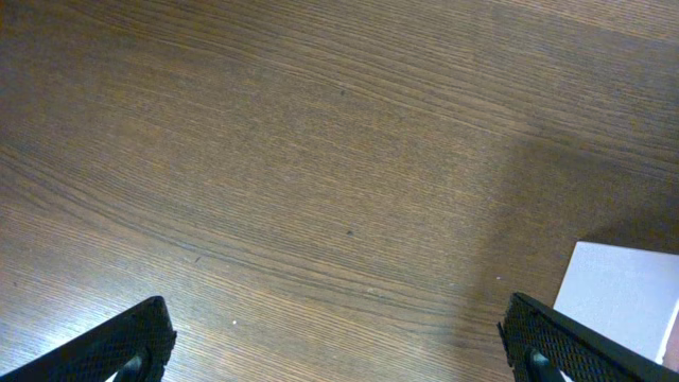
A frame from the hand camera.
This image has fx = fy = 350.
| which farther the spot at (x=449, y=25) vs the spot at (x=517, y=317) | the spot at (x=449, y=25) |
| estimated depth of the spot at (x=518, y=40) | 27.8 cm |
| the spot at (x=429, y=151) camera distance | 27.7 cm |
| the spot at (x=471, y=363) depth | 26.5 cm |
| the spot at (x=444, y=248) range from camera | 27.1 cm |
